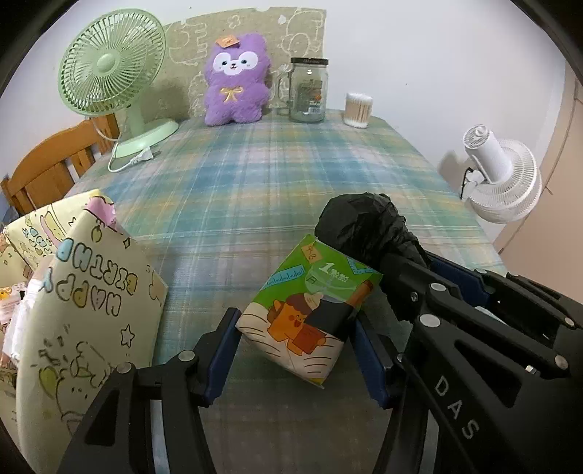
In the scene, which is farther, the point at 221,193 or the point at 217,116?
the point at 217,116

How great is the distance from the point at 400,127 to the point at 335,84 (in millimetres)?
219

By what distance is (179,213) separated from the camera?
0.21 metres

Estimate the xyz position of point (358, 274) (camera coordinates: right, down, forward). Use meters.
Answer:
(0.035, 0.010, 0.117)

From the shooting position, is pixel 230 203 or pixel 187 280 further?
pixel 230 203

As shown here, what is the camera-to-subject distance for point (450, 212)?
229 millimetres

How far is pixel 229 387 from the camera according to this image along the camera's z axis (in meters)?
0.12

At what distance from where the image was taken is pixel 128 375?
0.182 feet

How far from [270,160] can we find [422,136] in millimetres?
519

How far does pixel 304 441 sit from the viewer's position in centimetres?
9.5

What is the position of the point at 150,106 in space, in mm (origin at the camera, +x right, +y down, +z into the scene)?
(-368, -380, 392)

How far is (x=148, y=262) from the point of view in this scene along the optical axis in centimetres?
12.3

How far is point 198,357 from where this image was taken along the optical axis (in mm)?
73

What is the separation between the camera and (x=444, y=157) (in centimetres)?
56.0

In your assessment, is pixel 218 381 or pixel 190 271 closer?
pixel 218 381

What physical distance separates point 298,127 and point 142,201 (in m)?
0.30

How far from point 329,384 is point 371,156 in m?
0.31

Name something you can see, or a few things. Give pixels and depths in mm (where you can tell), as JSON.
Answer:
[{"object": "wooden chair", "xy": [55, 164]}, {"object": "pale yellow gift bag", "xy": [83, 313]}, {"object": "tissue pack", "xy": [309, 309], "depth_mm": 106}]
